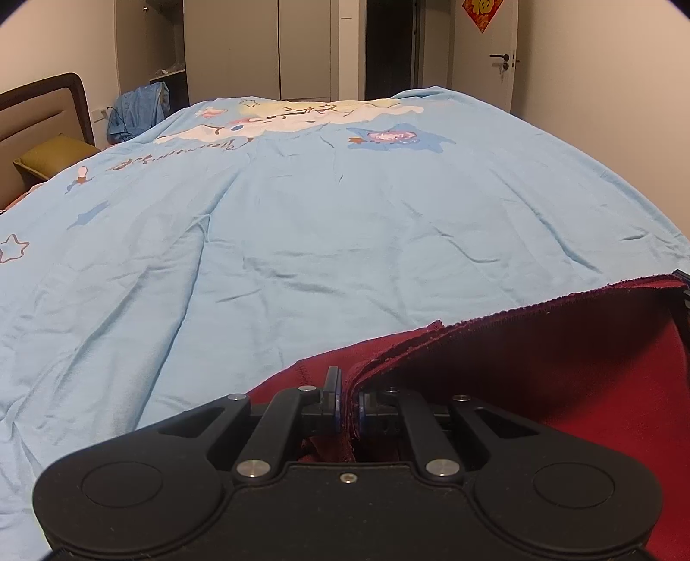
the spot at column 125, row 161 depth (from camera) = 0.684 m
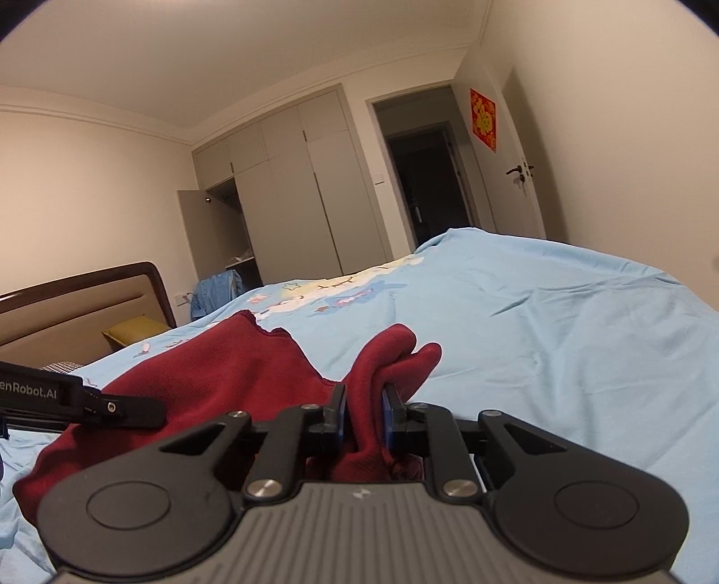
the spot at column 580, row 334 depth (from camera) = 0.287 m
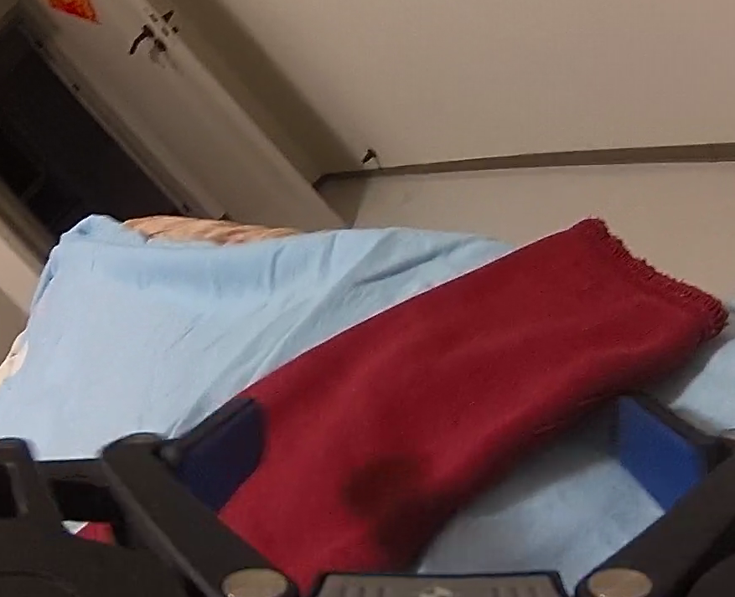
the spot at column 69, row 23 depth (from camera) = 2.208 m
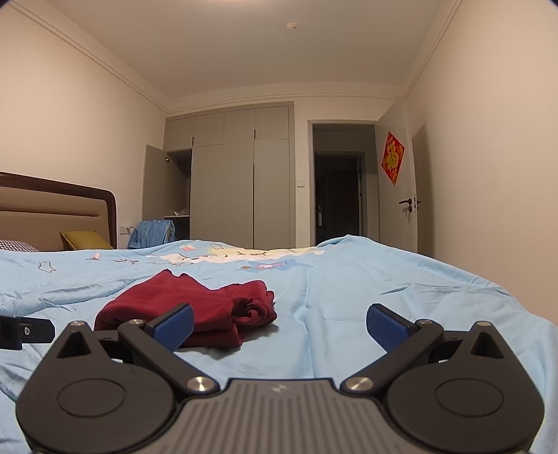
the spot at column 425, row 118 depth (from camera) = 2.398 m
